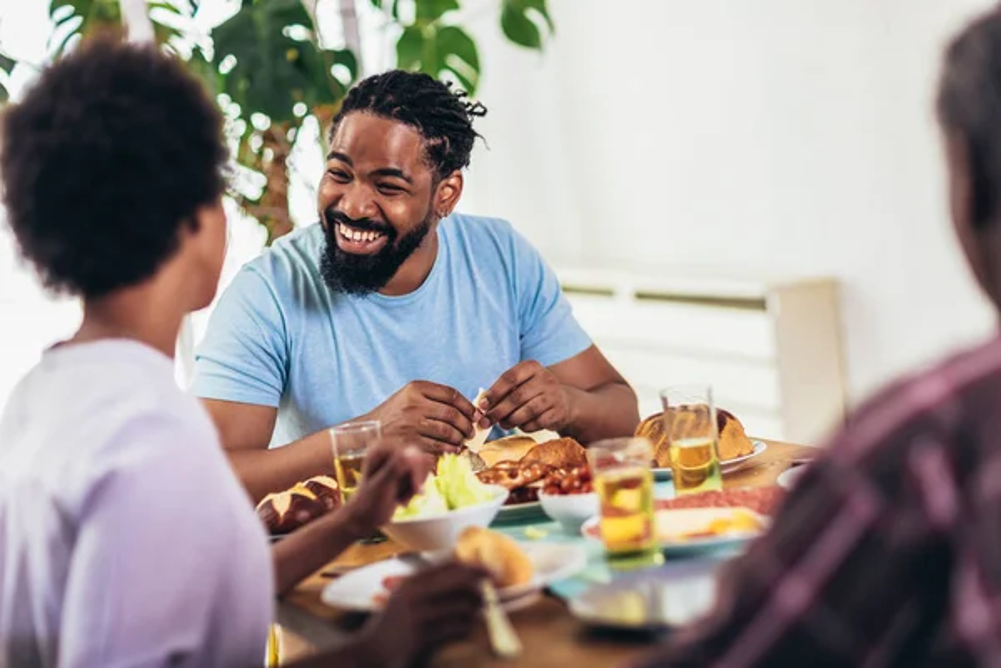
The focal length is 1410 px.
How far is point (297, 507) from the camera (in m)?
1.84
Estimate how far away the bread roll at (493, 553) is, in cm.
143.3
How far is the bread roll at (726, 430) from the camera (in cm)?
200.2
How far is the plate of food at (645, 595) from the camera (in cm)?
131.7
